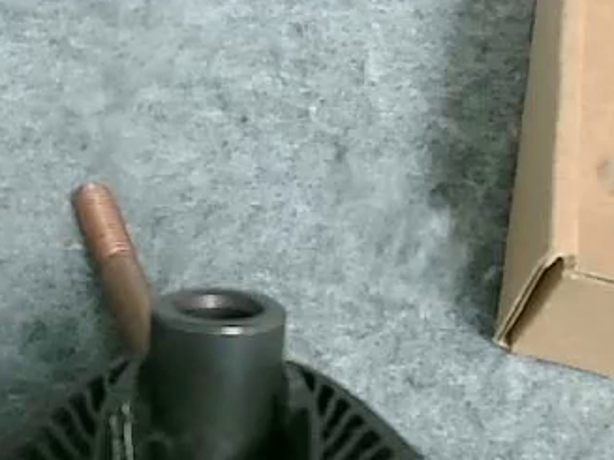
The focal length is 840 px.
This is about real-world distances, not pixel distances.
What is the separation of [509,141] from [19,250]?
0.442ft

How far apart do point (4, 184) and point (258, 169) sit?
0.066m

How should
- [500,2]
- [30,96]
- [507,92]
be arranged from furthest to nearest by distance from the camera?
[500,2] > [507,92] > [30,96]

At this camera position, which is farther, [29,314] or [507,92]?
[507,92]

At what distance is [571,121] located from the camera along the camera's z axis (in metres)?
0.190

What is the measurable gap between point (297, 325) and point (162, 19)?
4.29 inches

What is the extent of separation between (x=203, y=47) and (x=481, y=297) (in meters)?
0.108

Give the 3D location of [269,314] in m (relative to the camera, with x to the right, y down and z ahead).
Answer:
(-0.005, 0.012, 0.121)

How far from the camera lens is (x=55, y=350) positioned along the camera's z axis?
190mm

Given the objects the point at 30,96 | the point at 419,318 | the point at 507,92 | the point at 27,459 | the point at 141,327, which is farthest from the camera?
the point at 507,92

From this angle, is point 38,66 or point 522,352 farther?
point 38,66

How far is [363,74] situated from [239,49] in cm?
3.7

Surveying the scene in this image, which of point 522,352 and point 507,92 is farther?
point 507,92

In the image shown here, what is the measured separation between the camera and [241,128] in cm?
23.2

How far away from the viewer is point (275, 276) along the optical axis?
8.14 inches

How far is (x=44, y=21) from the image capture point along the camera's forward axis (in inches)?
9.72

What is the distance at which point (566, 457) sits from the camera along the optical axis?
0.189 meters

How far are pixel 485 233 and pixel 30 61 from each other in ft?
0.443

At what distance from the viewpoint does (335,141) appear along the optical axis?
23.3 centimetres

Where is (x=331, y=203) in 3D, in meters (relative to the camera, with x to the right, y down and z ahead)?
(0.006, -0.007, 0.221)

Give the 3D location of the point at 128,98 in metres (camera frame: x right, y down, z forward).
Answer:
(-0.050, -0.037, 0.234)

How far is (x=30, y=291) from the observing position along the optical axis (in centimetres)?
19.7

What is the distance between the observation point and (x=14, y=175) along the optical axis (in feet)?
0.706
